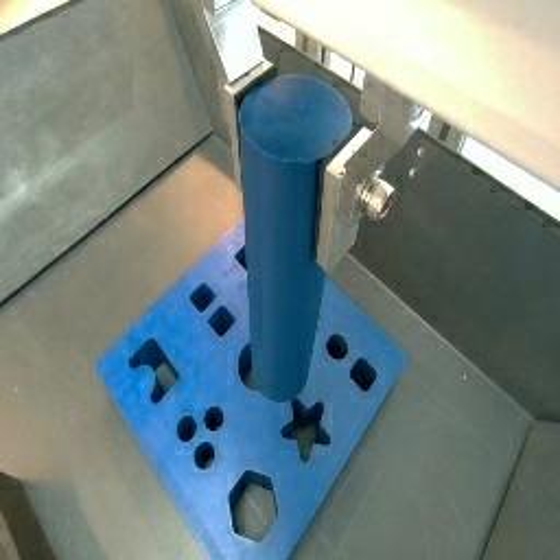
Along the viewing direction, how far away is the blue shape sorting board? Approx. 0.352 m
